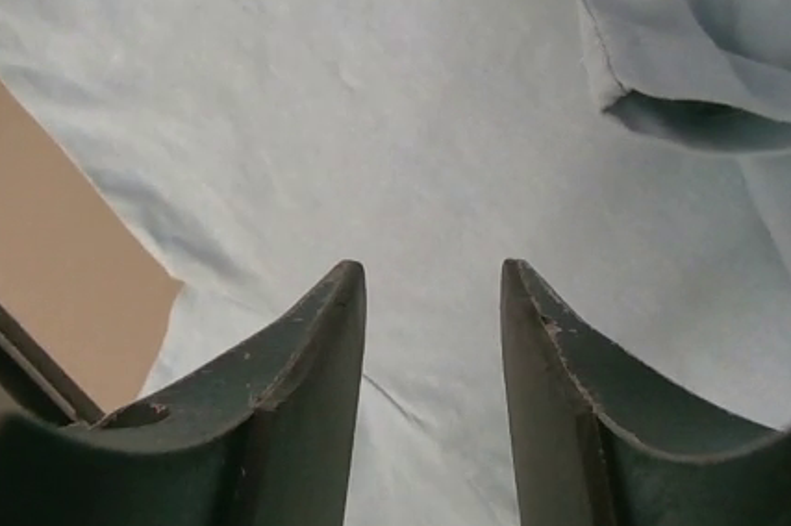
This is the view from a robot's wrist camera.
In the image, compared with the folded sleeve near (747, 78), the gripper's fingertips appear lower.
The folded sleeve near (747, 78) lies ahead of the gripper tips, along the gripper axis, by 60 millimetres.
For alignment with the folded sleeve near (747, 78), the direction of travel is right.
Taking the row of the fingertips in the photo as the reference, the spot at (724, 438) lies below it.
